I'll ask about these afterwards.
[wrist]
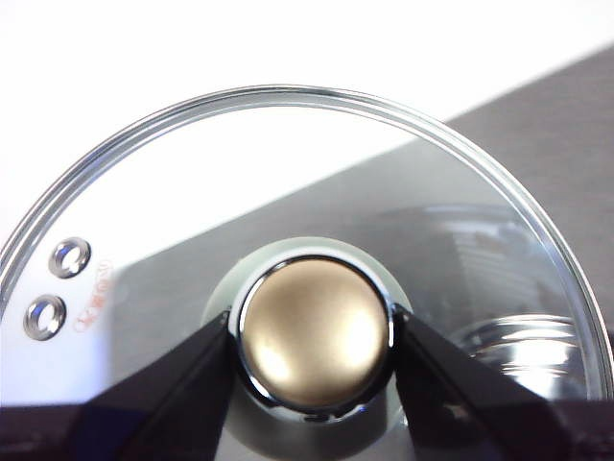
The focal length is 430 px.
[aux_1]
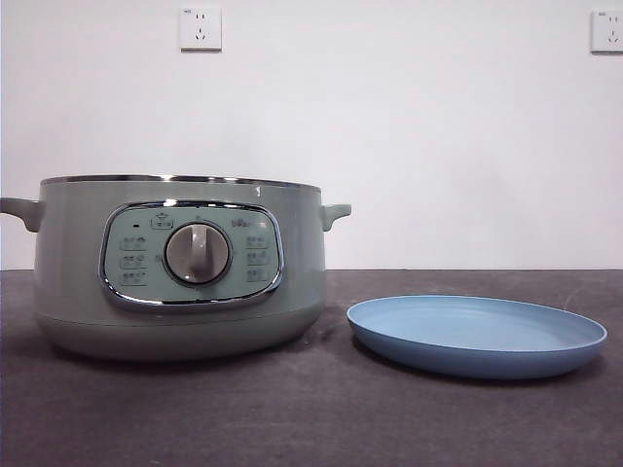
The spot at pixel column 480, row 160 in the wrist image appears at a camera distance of 0.190 m.
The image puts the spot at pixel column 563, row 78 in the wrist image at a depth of 0.747 m.
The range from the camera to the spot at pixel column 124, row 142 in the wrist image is 0.202 m.
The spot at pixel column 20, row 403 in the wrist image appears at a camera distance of 0.176 m.
